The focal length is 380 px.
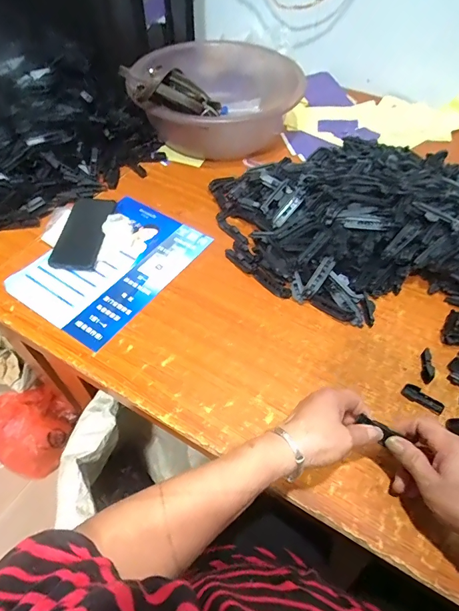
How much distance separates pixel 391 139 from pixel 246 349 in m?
0.819

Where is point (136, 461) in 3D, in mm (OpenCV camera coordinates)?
(-212, 355, 859)

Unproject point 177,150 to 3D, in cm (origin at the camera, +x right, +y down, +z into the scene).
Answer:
(-11.2, -33.0, 82.8)

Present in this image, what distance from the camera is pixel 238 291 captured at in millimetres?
603

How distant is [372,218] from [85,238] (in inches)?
18.48

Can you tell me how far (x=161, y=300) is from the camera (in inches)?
23.06

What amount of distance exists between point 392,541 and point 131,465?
616 mm

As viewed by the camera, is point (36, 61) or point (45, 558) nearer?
point (45, 558)

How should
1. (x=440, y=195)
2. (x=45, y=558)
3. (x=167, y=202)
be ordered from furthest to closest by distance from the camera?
(x=167, y=202) → (x=440, y=195) → (x=45, y=558)

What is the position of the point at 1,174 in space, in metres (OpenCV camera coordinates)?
(-0.408, -0.234, 0.690)

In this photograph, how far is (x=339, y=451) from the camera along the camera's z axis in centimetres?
36.2

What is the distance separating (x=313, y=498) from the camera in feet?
1.369

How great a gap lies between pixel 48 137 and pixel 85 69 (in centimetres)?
19.8

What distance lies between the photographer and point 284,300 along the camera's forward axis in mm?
591

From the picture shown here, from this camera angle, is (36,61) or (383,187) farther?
(36,61)

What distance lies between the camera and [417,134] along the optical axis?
1.003 m

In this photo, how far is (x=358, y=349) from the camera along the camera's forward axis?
0.547m

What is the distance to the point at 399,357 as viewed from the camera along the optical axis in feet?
1.773

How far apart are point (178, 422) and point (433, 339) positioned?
0.385 metres

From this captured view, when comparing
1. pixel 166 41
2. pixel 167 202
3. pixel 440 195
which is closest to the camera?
pixel 440 195

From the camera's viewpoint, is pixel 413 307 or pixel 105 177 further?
pixel 105 177

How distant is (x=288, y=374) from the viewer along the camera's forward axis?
0.515m

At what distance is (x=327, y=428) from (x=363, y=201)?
0.388 metres
